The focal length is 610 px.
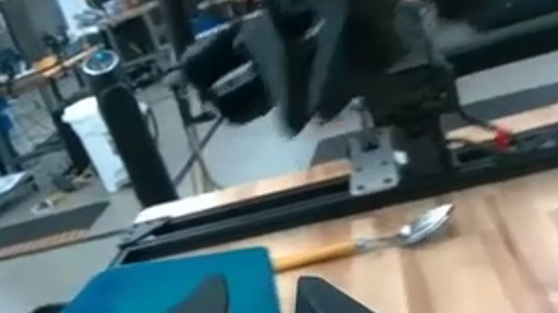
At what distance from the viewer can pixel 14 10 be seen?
5169 mm

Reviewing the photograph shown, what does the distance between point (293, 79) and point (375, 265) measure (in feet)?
0.94

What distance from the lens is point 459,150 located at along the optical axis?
69.9 cm

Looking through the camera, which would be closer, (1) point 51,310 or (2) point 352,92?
(2) point 352,92

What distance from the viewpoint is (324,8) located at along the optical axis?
326mm

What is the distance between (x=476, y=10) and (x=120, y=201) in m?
3.57

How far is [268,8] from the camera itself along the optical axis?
356 mm

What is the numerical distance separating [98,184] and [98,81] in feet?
8.06

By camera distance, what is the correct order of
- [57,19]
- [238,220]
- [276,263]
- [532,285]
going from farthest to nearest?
[57,19] → [238,220] → [276,263] → [532,285]

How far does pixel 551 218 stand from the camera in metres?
0.56

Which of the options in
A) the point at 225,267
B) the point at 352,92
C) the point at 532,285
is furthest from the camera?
the point at 225,267

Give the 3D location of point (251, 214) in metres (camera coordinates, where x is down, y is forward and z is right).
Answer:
(0.069, 0.713, -0.034)

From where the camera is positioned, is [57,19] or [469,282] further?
[57,19]

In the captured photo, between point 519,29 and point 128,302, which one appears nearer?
point 128,302

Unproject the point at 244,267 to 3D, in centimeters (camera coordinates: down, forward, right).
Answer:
(9.6, 52.2, -3.1)

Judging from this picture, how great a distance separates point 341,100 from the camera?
1.014 feet

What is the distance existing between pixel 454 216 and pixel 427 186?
0.06 metres

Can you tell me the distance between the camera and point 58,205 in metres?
4.06

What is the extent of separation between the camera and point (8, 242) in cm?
366.1

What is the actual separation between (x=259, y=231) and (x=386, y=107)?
0.20 metres

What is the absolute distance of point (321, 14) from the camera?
32.6 centimetres

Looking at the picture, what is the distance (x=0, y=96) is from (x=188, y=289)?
4.32m

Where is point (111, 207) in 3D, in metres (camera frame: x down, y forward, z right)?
(0.316, 3.696, -1.052)
